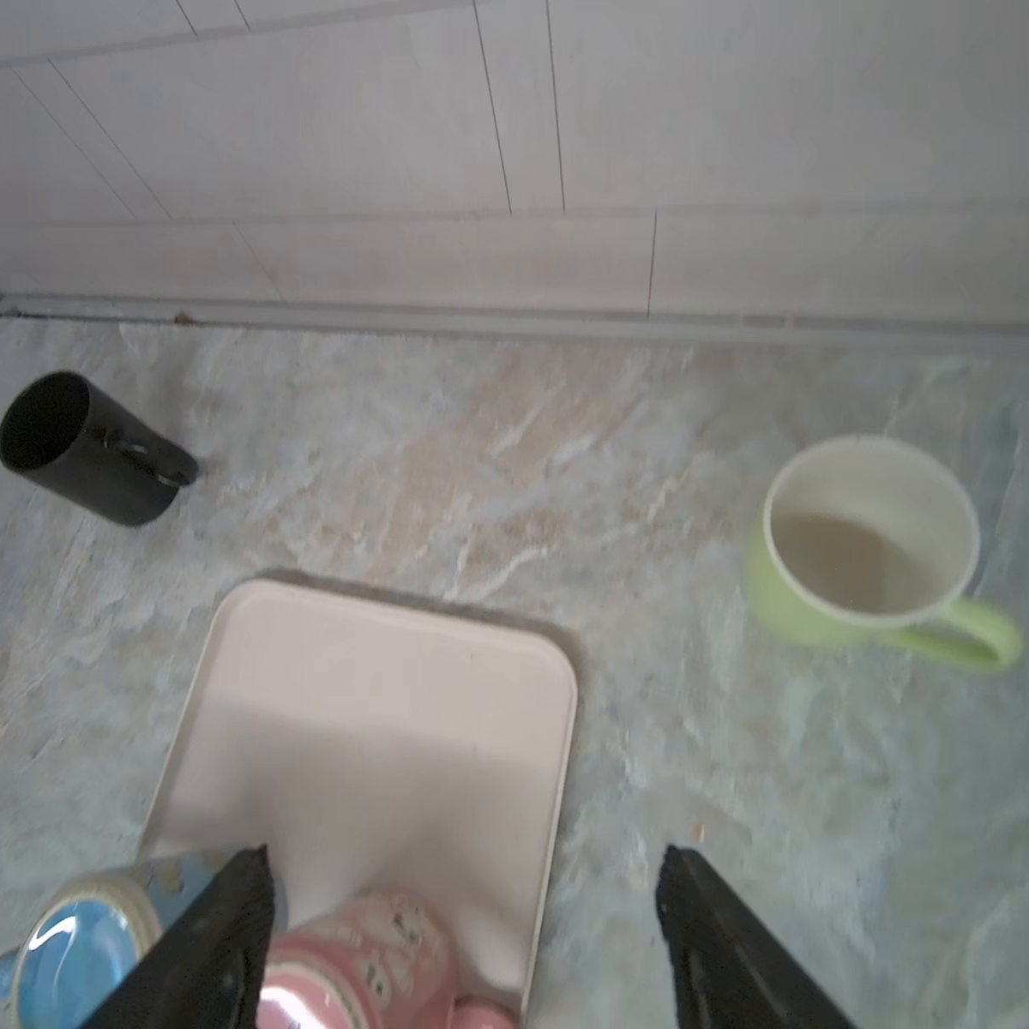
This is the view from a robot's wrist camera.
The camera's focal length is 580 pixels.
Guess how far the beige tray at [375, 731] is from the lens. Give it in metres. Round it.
roughly 0.39 m
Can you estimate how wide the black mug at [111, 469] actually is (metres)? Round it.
roughly 0.08 m
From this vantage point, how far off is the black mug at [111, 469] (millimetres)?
roughly 438 mm
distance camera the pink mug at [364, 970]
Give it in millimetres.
roughly 255 mm
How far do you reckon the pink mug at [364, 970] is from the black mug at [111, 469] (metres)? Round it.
roughly 0.37 m
